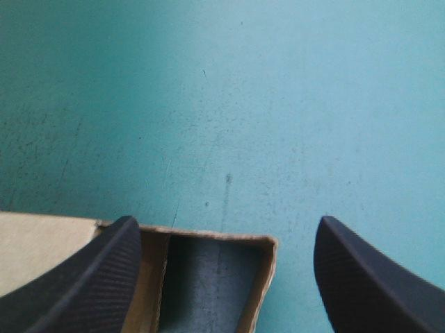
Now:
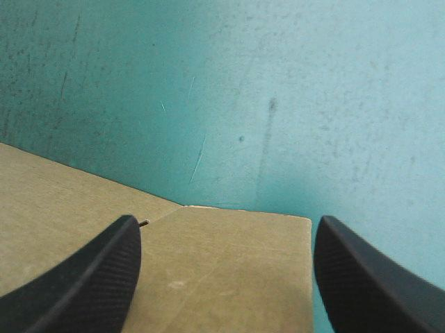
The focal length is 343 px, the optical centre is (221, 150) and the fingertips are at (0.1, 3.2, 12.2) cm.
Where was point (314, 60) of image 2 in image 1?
[255, 147]
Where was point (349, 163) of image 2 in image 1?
[284, 218]
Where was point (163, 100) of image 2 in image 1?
[146, 178]
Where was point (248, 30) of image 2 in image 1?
[209, 128]
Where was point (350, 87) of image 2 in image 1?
[280, 165]
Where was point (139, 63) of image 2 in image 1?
[128, 151]
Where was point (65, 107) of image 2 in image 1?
[65, 185]
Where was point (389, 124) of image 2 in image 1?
[308, 190]
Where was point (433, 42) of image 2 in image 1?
[329, 136]
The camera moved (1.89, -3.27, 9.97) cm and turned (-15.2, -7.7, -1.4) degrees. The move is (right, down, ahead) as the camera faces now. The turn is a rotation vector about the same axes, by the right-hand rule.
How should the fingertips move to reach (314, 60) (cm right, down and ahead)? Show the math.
In image 1: (255, 147)
Lens distortion: small
Corrected for the turn = (255, 147) rotated by (15.2, 7.7, 1.4) degrees = (306, 54)
Shift in x = 306 - 314 = -8 px, too small to triangulate
Depth ≈ 27.9 cm
Right of the camera = (x - centre x) * depth / focal length = (314 - 221) * 27.9 / 343 = 7.6 cm
Down from the camera = (y - centre y) * depth / focal length = (60 - 150) * 27.9 / 343 = -7.3 cm
Offset = (right, down, depth) - fingertips = (7.6, -7.3, 27.9) - (0.1, 3.2, 12.2) = (7.5, -10.5, 15.7) cm
Would closing now pinch that exact spot? no
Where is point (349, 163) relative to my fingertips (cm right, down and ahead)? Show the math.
In image 1: (284, 218)
Lens distortion: small
Corrected for the turn = (284, 218) rotated by (15.2, 7.7, 1.4) degrees = (331, 129)
Shift in y = 129 - 163 = -34 px
Pixels from centre = 129 - 150 = -21 px
Depth = (focal length * move down - pixels from centre * move ahead) / shift = (343 * (-3.27) - (-21) * 9.97) / (-34) = (-1121.61 - (-209.37)) / (-34) = -912.24 / (-34) = 26.8 cm
Right of the camera = (x - centre x) * depth / focal length = (349 - 221) * 26.8 / 343 = 10.0 cm
Down from the camera = (y - centre y) * depth / focal length = (163 - 150) * 26.8 / 343 = 1.0 cm
Offset = (right, down, depth) - fingertips = (10.0, 1.0, 26.8) - (0.1, 3.2, 12.2) = (9.9, -2.2, 14.6) cm
Would closing now pinch that exact spot? no
